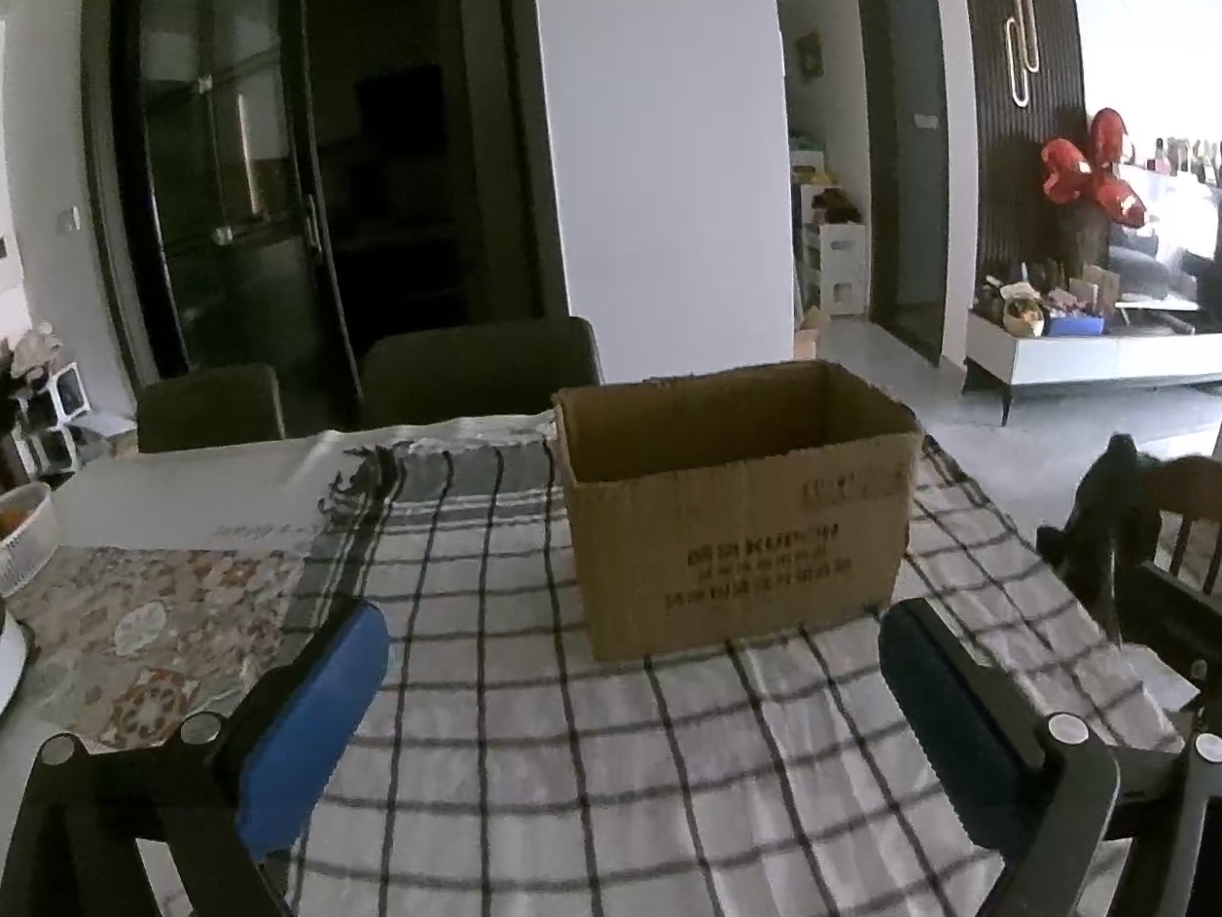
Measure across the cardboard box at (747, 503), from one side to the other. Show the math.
Real size ≈ 20.2 cm
Edge pixels: (731, 372), (763, 633)
Size in pixels = √((763 - 731)² + (633 - 372)²) = 263 px
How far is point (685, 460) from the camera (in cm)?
49.2
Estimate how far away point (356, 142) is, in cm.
141.3
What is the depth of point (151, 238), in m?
1.393
